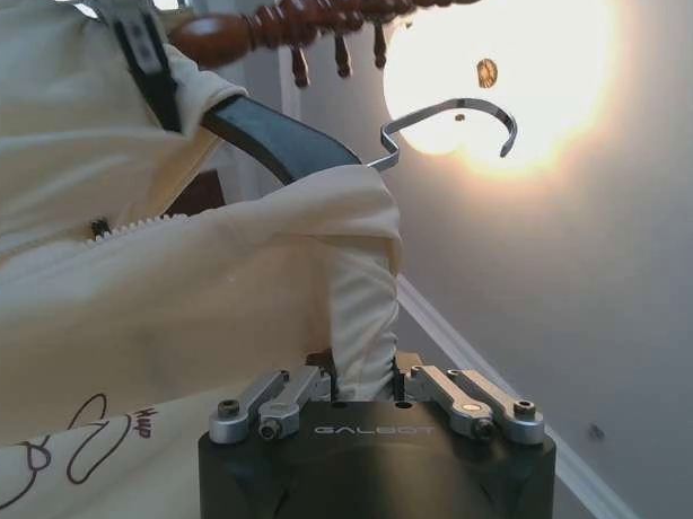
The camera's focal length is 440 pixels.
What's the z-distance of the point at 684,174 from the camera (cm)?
About 110.9 cm

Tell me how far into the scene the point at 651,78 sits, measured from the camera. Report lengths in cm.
About 109.6 cm

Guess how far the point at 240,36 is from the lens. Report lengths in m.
About 0.728 m

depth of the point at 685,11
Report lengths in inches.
About 39.7 in

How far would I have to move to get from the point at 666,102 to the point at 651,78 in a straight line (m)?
About 0.069 m

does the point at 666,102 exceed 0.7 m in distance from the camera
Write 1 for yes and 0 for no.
1

